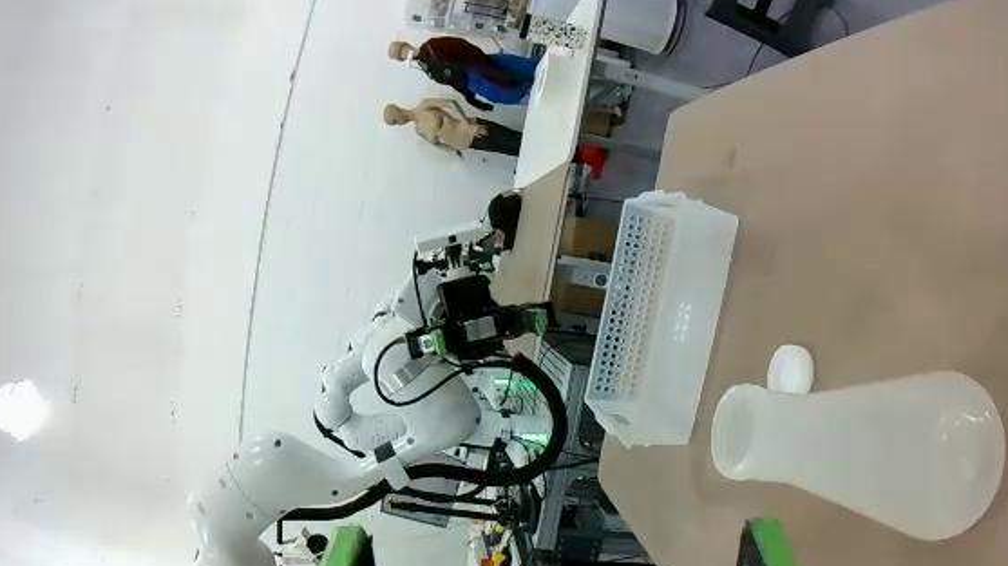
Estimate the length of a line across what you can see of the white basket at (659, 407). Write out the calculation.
Real size ≈ 27.4 cm
Opposite edges: (633, 443), (685, 195)
Size in pixels = √((685 - 633)² + (443 - 195)²) = 253 px
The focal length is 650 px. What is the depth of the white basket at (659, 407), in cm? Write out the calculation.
Depth = focal length × real size / size in pixels = 650 × 27.4 / 253 = 70.4 cm
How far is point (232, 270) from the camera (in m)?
3.92
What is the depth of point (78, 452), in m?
3.86
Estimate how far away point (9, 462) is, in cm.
372.9
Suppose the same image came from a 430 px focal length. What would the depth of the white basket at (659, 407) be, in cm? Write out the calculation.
Depth = focal length × real size / size in pixels = 430 × 27.4 / 253 = 46.6 cm
